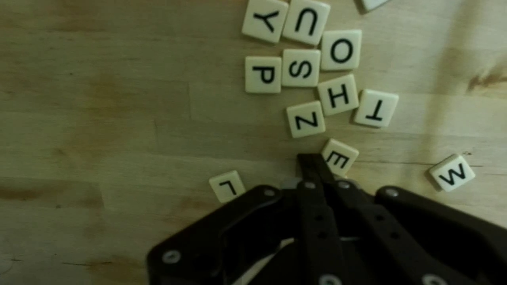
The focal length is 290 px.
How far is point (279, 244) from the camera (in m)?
0.125
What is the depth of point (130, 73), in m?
0.158
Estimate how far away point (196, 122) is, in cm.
16.8
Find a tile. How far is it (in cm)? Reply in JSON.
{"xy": [379, 102], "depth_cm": 15.3}
